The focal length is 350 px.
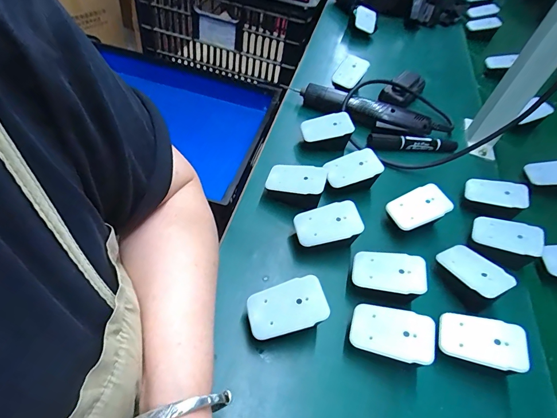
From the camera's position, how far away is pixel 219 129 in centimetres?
103.9

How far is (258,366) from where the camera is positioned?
1.013ft

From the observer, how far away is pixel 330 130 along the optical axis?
0.48 m

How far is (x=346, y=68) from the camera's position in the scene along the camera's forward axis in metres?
0.59

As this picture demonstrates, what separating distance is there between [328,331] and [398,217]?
16.0 cm

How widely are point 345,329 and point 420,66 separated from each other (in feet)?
1.98

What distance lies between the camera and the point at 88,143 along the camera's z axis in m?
0.19

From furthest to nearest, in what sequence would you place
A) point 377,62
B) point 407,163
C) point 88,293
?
1. point 377,62
2. point 407,163
3. point 88,293

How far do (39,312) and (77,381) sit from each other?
0.134 ft

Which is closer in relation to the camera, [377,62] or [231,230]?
[231,230]

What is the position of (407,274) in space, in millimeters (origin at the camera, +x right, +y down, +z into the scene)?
(126, 64, 341)

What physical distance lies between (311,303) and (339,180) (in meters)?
0.18

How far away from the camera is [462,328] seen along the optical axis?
327mm

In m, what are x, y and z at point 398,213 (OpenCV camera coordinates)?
(0.142, 0.005, 0.411)

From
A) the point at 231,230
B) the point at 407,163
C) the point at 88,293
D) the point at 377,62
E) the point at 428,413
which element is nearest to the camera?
the point at 88,293

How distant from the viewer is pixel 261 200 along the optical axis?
416mm

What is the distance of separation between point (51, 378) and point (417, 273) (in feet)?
0.98

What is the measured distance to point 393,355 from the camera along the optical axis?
0.972 ft

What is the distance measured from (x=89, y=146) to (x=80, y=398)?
0.13m

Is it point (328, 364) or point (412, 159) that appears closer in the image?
point (328, 364)

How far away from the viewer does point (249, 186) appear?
1.420 feet

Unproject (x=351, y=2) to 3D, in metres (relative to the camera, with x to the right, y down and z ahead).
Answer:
(0.160, -0.452, 0.762)
